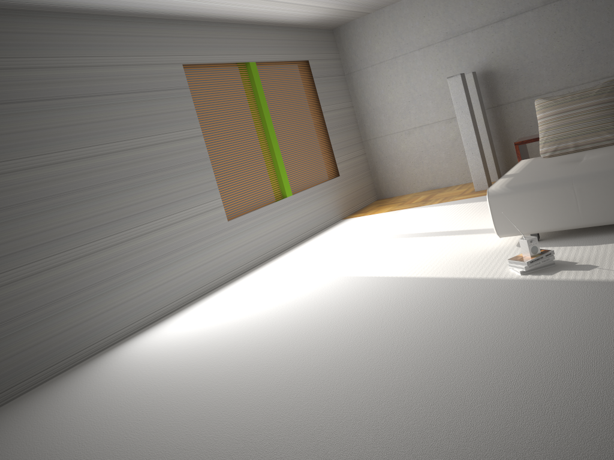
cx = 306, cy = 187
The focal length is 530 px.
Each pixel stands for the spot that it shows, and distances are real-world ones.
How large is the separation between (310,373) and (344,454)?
90cm

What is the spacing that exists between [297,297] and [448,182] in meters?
4.85

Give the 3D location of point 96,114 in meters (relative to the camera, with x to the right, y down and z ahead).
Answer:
(-2.05, -0.71, 5.16)

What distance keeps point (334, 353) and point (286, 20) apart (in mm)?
5738

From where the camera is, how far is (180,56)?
6214 millimetres

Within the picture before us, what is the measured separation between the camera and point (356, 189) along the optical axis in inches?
355

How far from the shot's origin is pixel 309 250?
672 centimetres

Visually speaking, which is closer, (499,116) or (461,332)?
(461,332)

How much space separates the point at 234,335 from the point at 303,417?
1669 mm

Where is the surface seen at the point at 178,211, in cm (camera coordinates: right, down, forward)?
(-140, 26, 578)

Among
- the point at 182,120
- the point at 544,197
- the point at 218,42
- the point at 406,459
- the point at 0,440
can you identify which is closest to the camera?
the point at 406,459

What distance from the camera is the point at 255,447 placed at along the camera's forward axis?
248 cm

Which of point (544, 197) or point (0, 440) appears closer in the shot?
point (0, 440)

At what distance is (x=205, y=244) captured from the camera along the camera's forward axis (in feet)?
19.7

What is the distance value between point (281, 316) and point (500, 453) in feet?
8.36

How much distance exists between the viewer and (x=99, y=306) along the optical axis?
4.83 m

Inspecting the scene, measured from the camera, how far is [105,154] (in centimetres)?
517

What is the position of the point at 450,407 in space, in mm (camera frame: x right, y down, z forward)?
(639, 985, 2370)

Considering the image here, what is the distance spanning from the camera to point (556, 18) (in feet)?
24.5

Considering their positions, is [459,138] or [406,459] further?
[459,138]

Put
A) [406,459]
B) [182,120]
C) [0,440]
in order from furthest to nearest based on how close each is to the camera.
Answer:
[182,120] → [0,440] → [406,459]

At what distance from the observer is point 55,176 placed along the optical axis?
4.71 meters

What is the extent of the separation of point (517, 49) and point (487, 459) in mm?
7051
